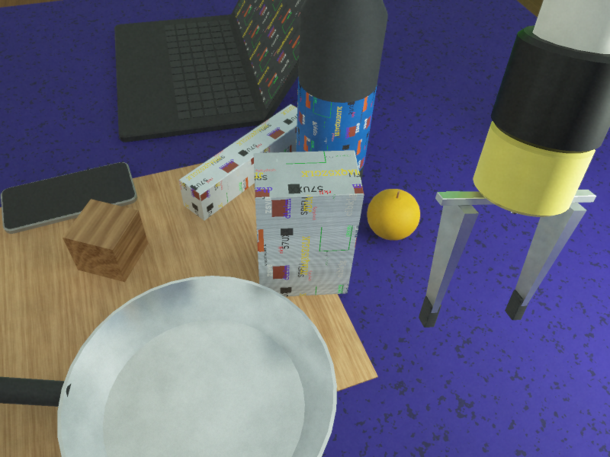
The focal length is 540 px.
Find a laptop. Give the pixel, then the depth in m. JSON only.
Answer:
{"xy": [206, 70], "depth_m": 0.848}

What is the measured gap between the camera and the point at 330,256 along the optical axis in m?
0.542

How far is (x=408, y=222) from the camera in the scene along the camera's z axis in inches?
24.19

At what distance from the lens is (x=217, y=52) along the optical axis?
883mm

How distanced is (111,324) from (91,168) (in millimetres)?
266

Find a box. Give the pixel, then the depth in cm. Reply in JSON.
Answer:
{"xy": [306, 220], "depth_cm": 49.7}

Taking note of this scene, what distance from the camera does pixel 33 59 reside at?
87.3cm

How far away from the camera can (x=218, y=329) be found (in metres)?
0.557

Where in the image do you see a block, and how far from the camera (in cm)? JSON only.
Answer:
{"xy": [106, 240], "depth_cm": 56.0}

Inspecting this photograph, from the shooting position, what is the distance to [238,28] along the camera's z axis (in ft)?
3.039

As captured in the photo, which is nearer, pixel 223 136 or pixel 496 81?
pixel 223 136

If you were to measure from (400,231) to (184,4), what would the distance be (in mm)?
665

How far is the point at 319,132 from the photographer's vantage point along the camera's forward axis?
23.89 inches

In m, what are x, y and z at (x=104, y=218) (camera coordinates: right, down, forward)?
(-0.216, -0.011, 0.580)

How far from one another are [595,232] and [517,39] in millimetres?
426

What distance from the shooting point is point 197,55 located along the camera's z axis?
87.4cm

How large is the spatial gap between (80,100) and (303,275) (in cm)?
47.9

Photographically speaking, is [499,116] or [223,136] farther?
[223,136]

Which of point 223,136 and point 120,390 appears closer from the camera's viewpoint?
point 120,390

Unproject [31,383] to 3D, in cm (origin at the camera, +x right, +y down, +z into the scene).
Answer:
(-23.7, 13.4, 46.6)
